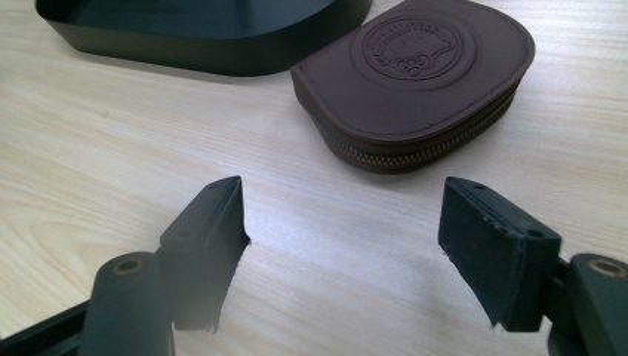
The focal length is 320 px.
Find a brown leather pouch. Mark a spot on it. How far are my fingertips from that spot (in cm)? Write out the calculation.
Where the fingertips would meet: pixel (338, 196), depth ~ 11.2 cm
Brown leather pouch: pixel (406, 86), depth ~ 14.4 cm
Ahead = object depth - fingertip depth = 14.4 - 11.2 = 3.2 cm
Right of the fingertips ~ 3.3 cm
Down from the fingertips ~ -4.7 cm
Distance = sqrt(ahead**2 + right**2 + down**2) = sqrt(3.2**2 + 3.3**2 + (-4.7)**2) = 6.6 cm
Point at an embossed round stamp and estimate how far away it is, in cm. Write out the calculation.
Location: (412, 54)
Edge pixels: (353, 51), (474, 51)
Apparent size = 474 - 353 = 121 px
Actual size ~ 5.7 cm
Depth = focal length * actual size / apparent size = 320 * 5.7 / 121 = 15.1 cm
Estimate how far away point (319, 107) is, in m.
0.150
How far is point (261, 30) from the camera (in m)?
0.232
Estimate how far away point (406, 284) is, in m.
0.128
